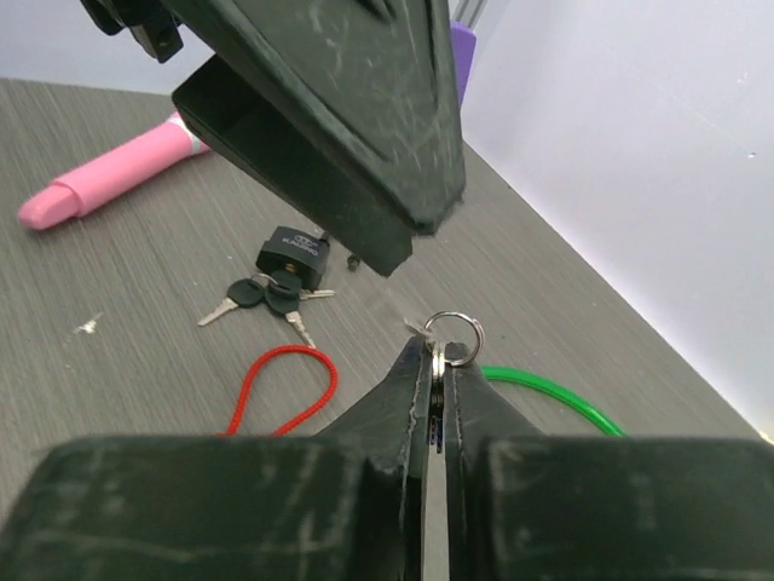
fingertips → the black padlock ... 0.33 m
